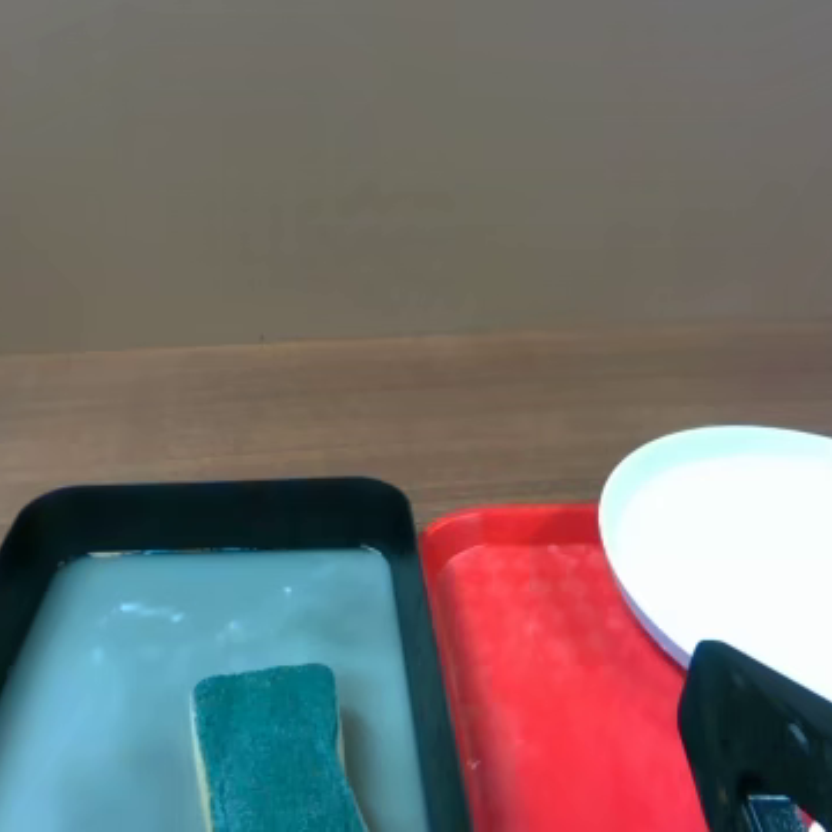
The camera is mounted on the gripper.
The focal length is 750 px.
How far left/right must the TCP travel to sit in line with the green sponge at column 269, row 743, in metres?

0.013 left

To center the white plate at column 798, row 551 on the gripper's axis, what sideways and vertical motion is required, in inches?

9.4 right; 5.7 down

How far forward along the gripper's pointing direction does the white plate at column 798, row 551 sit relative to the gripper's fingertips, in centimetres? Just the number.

22.5

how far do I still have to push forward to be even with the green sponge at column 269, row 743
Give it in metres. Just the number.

0.108

